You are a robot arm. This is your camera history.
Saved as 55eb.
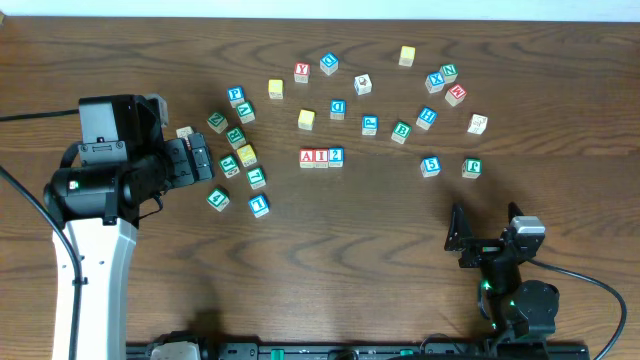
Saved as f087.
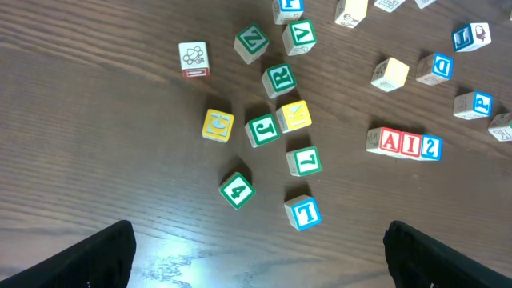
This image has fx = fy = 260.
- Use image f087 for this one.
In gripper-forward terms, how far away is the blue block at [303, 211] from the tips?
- 0.163m
